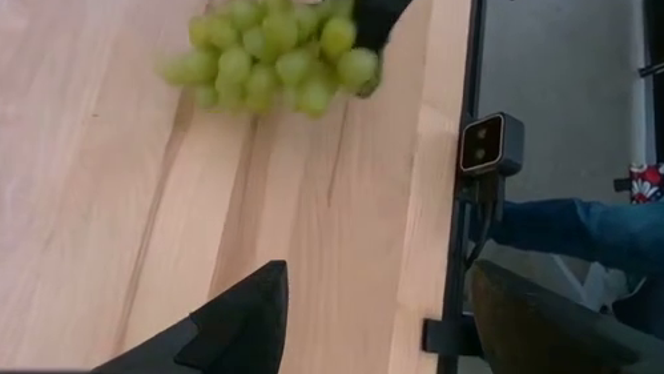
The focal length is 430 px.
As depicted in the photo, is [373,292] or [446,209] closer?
[373,292]

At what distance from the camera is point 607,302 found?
136.2 cm

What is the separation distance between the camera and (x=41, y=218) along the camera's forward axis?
0.246 metres

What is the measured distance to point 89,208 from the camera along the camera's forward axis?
257mm

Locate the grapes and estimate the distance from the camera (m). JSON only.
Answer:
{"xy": [272, 57], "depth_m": 0.258}

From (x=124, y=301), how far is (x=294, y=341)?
111mm

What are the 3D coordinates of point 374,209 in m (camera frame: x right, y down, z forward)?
(0.034, 0.018, 0.338)

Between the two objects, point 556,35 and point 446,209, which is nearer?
point 446,209

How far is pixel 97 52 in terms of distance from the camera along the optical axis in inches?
10.92

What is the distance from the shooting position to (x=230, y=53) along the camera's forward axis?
10.22 inches

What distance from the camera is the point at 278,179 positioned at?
310 mm

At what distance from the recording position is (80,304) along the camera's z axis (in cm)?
24.5

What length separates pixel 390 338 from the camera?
32.0 centimetres

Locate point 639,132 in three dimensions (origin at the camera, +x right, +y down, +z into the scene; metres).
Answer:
(1.405, -0.249, 1.940)

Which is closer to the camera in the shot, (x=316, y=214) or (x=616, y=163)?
(x=316, y=214)

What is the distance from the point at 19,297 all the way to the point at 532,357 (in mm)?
263

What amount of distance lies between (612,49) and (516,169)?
2094 mm

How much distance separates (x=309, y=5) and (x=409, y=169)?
6.18 inches
